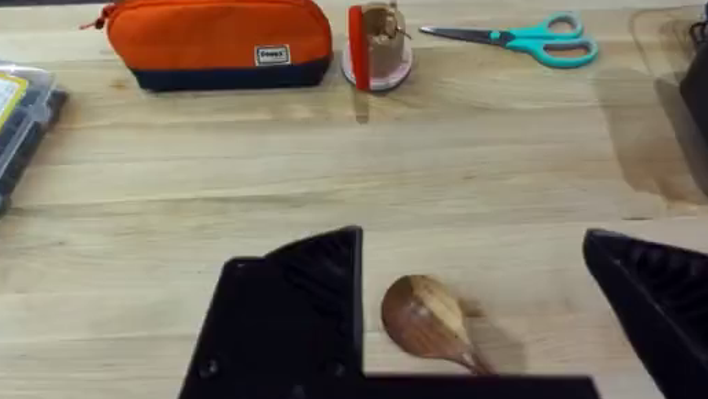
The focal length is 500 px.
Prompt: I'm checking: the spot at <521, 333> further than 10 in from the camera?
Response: Yep

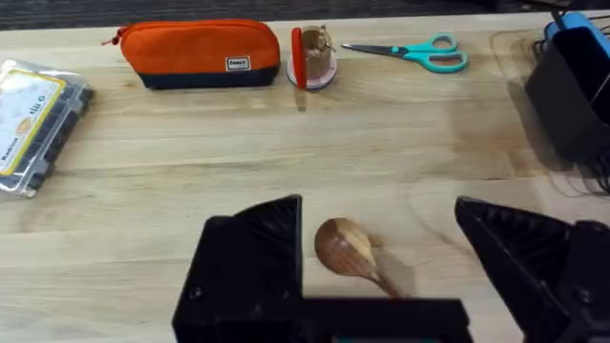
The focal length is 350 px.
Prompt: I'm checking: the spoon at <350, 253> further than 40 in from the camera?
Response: Nope

